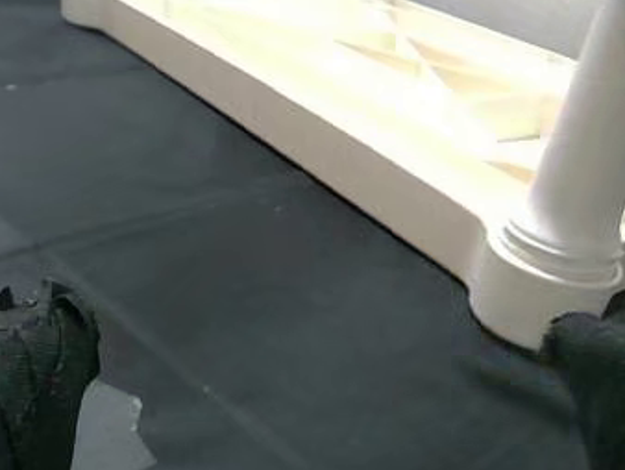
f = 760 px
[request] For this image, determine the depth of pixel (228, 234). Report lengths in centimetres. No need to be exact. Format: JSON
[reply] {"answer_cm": 30}
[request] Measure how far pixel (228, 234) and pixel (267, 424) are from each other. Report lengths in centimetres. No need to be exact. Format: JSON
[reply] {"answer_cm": 11}
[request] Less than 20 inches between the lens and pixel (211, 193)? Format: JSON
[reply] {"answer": true}
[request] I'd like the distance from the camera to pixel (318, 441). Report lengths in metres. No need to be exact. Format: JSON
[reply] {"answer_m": 0.21}
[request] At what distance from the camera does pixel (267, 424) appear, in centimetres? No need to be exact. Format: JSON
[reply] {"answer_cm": 21}
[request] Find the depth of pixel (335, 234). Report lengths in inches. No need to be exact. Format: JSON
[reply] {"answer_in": 13}
